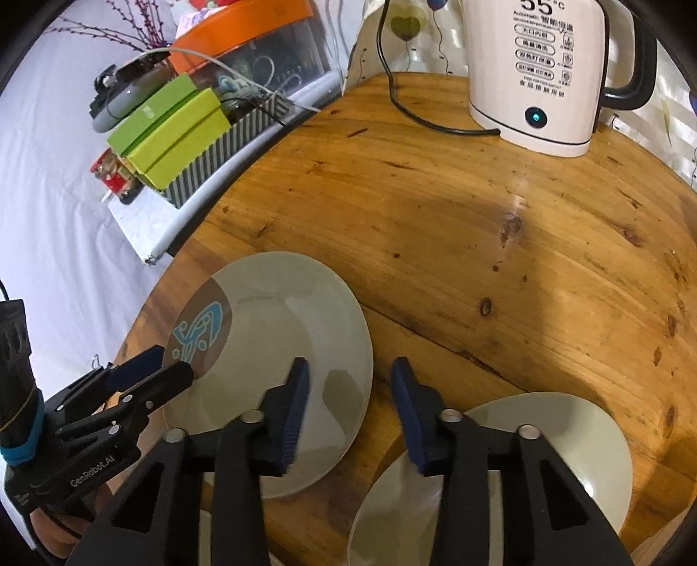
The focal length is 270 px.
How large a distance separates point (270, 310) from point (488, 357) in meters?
0.131

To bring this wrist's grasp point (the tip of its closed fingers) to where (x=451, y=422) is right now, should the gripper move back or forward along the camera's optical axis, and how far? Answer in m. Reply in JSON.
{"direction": "back", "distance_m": 0.056}

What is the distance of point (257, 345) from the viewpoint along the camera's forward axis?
158mm

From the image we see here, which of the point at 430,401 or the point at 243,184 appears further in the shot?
the point at 243,184

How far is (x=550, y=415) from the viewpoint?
0.086 meters

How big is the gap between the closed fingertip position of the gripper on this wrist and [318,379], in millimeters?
19

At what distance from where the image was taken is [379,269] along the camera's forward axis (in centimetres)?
16.5

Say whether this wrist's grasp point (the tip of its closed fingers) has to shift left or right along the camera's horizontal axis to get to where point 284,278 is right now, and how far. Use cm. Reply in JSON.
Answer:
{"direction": "left", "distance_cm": 4.1}

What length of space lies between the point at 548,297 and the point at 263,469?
0.162 m

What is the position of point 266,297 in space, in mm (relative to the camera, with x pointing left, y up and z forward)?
(53, -1, 168)

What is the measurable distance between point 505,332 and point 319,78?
52.6cm

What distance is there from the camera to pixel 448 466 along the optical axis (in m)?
0.063

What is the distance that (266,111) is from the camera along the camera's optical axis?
303mm

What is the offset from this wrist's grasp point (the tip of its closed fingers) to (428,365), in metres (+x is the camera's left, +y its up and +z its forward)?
(-0.040, 0.000, 0.002)

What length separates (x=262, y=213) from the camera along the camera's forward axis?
223mm

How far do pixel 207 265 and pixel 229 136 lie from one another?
20.7 centimetres

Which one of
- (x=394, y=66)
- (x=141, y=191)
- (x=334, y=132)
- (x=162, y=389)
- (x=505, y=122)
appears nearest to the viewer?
(x=162, y=389)

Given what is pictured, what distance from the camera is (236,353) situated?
0.522 feet

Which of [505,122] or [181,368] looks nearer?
[181,368]

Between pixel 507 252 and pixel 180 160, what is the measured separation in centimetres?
39.9

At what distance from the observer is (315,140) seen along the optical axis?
258 millimetres

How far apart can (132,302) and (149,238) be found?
0.831 m

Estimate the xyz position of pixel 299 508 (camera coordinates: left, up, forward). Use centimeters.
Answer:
(2.7, -11.8, 11.2)

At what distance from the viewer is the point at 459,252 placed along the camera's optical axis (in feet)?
0.506

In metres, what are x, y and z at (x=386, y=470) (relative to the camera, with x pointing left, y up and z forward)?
(-0.017, -0.076, 0.097)

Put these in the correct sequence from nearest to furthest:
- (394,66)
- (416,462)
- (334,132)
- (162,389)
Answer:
(416,462)
(162,389)
(334,132)
(394,66)

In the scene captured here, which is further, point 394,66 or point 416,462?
point 394,66
